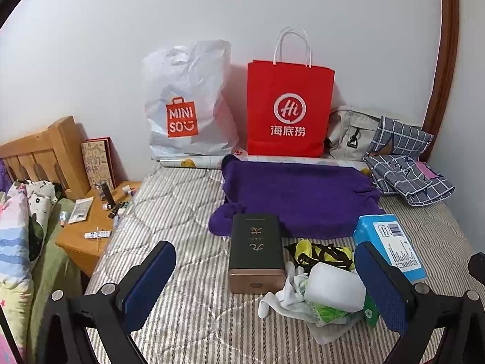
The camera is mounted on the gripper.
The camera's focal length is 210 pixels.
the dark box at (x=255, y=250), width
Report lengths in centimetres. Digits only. 7.7
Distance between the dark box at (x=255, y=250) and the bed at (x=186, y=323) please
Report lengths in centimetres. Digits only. 15.7
